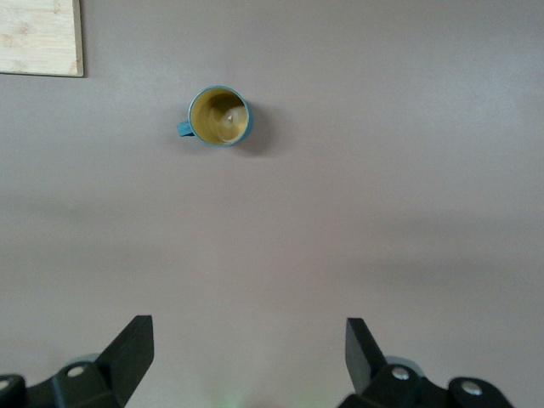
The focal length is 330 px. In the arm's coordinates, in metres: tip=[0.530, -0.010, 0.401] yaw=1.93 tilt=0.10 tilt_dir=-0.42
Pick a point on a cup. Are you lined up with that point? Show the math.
Cup: at (219, 121)
Spot straight below the gripper: (281, 197)
Offset right in the picture ≈ -0.100 m
Offset up in the picture ≈ 0.127 m
Picture right, in the arm's axes = (cos(yaw), sin(yaw)) = (cos(1.93), sin(1.93)) = (-0.352, 0.936)
Picture up, in the arm's axes = (-sin(yaw), cos(yaw)) = (-0.936, -0.352)
Move = offset right × picture right + offset up × picture up = -0.100 × (-0.352, 0.936) + 0.127 × (-0.936, -0.352) = (-0.084, -0.138) m
Goal = tip + move = (0.530, -0.010) + (-0.084, -0.138) = (0.446, -0.148) m
Length of the move = √((-0.084)² + (-0.138)²) = 0.162 m
Lined up (within 0.02 m)? 0.162 ≥ 0.02, so no
